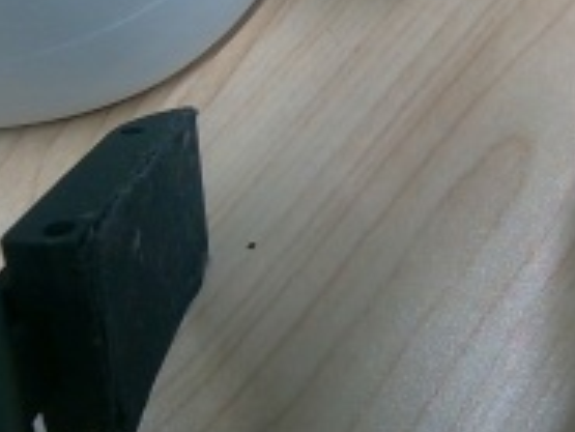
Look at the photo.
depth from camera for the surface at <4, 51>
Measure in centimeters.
9.8 centimeters
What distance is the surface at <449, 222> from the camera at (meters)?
0.105 meters
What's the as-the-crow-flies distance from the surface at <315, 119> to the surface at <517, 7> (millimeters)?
44 millimeters
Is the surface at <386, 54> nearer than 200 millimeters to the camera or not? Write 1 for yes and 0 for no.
1
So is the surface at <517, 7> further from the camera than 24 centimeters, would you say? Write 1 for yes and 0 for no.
0
